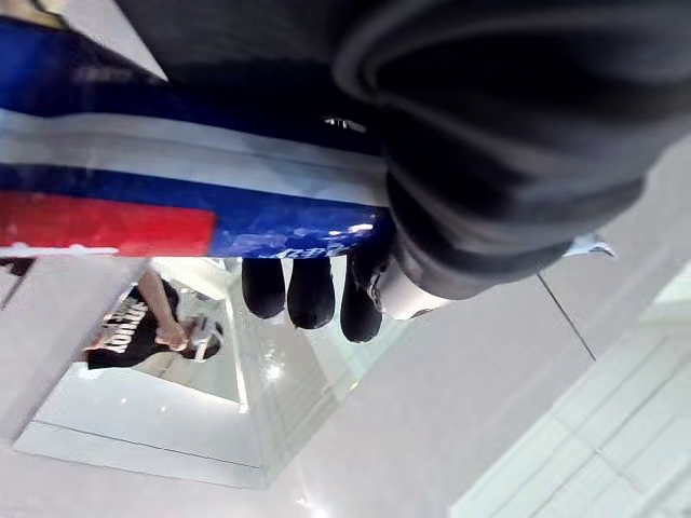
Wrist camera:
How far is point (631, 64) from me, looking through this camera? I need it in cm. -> 4.5 cm.
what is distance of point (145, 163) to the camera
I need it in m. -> 0.061 m.
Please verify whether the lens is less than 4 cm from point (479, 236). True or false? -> False.
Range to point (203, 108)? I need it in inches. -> 2.5 in.
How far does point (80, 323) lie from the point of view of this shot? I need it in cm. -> 54.1 cm.
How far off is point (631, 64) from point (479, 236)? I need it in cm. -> 3.2 cm.
